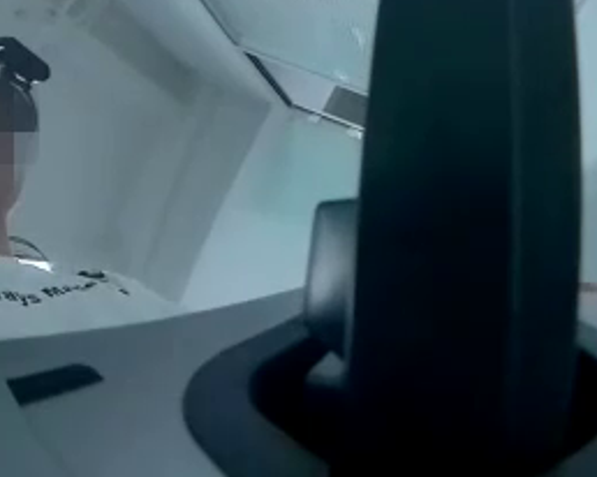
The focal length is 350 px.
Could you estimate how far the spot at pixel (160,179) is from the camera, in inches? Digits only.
117.0

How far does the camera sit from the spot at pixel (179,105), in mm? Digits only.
2975

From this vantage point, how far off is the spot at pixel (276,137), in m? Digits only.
2.707

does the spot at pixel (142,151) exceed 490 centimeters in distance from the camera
No.

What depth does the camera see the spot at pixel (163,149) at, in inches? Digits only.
117.4

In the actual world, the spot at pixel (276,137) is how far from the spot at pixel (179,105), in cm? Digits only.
96.3

